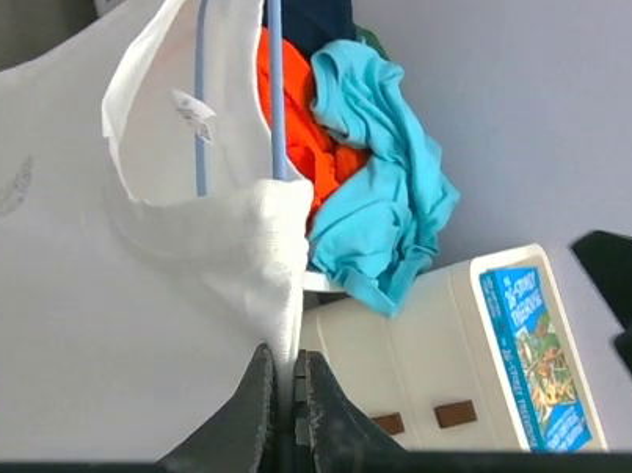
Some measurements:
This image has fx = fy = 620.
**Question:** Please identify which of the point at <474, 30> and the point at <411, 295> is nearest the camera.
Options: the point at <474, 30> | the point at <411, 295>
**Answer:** the point at <411, 295>

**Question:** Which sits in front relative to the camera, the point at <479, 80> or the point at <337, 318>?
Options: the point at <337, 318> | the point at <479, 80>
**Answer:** the point at <337, 318>

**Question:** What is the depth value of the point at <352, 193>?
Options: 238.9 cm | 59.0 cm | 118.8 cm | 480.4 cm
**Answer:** 59.0 cm

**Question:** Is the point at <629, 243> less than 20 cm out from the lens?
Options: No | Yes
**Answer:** No

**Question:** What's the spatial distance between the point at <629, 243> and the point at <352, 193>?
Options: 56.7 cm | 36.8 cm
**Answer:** 36.8 cm

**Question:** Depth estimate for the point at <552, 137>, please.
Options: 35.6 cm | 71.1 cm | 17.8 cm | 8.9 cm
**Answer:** 71.1 cm

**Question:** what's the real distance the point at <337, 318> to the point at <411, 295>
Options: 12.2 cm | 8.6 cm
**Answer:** 8.6 cm

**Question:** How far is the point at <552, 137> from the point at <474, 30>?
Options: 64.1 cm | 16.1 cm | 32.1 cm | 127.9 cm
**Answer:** 16.1 cm

